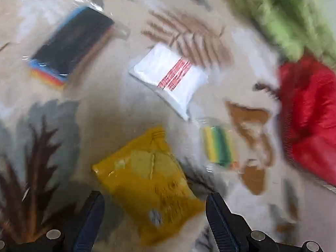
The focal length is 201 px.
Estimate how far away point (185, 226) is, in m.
0.163
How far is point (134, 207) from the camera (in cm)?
13.4
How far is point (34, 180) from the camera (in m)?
0.118
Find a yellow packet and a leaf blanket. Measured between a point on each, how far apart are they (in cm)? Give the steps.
Yellow packet: at (149, 184), depth ≈ 13.6 cm
Leaf blanket: at (26, 137), depth ≈ 12.0 cm
Difference in the image plane ≈ 9.2 cm
Depth difference = 13.6 - 12.0 = 1.6 cm
Total distance = sqrt(difference in the image plane^2 + depth difference^2) = sqrt(9.2^2 + 1.6^2) = 9.3 cm
